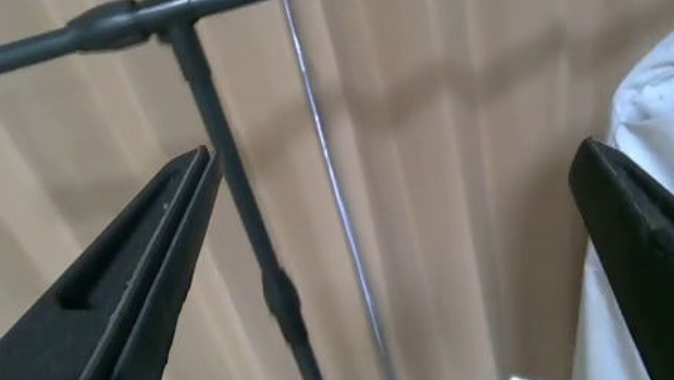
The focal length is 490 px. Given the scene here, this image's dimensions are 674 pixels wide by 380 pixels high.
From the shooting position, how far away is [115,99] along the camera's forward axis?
628mm

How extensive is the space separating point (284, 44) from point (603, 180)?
1.791 feet

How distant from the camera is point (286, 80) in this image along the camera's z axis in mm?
652

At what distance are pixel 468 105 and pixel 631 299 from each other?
656 mm

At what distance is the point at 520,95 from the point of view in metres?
0.762

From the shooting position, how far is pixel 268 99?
0.677m

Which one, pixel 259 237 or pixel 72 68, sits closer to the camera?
pixel 259 237

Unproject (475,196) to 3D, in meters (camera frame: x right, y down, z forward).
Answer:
(0.239, 0.011, 0.838)

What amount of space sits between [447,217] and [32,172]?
2.045 ft

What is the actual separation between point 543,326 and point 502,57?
0.644 meters

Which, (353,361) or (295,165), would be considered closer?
(295,165)

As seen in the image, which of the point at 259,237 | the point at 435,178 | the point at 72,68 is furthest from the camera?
the point at 435,178

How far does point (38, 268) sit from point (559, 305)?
3.231 ft

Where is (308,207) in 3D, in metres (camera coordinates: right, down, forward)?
(-0.044, 0.026, 0.773)

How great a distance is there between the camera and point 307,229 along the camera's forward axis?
0.806 m

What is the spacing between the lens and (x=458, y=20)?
26.68 inches

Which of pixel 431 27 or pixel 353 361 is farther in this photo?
pixel 353 361

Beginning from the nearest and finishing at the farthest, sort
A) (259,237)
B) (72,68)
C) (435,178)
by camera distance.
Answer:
(259,237), (72,68), (435,178)

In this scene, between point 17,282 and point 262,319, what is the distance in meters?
0.378

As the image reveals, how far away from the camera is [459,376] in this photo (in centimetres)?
112.7

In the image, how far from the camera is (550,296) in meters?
1.025

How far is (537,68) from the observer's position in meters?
0.748

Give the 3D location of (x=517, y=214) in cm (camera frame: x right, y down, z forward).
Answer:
(33.0, 4.5, 88.6)
